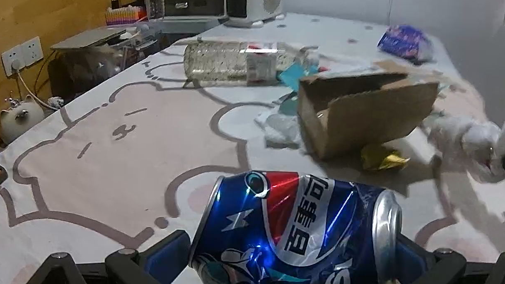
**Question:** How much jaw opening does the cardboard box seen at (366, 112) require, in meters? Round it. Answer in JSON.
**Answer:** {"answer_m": 0.08}

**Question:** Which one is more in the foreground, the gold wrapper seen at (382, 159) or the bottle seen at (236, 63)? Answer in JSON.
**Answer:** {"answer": "gold wrapper"}

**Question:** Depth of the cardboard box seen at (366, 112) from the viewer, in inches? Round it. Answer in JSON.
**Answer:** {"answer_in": 12}

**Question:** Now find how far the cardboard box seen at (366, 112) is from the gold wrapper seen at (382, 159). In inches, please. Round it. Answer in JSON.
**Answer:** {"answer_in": 2}

